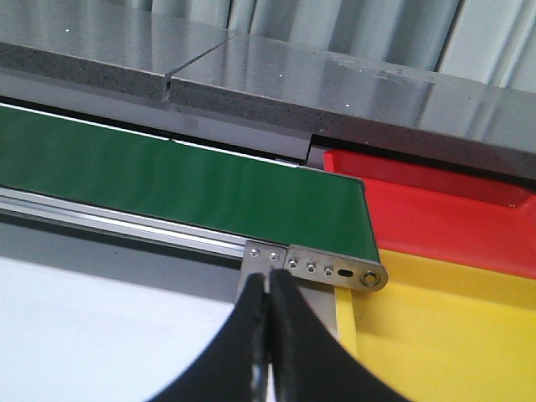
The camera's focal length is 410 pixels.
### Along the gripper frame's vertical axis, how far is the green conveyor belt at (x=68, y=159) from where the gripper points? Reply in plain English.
The up/down move of the end effector in its own frame that lines it up with the green conveyor belt at (x=68, y=159) is 3.6 centimetres down.

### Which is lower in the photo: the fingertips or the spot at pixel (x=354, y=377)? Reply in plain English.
In the photo, the spot at pixel (x=354, y=377) appears lower than the fingertips.

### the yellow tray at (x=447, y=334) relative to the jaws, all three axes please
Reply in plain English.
My fingers reach the yellow tray at (x=447, y=334) once I move 15.4 centimetres right, 17.3 centimetres down and 19.9 centimetres forward.

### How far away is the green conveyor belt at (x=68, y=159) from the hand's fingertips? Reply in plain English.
Measured from the fingertips, the green conveyor belt at (x=68, y=159) is 32.8 centimetres away.

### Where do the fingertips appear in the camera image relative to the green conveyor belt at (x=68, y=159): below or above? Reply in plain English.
The fingertips appear below the green conveyor belt at (x=68, y=159) in the camera image.

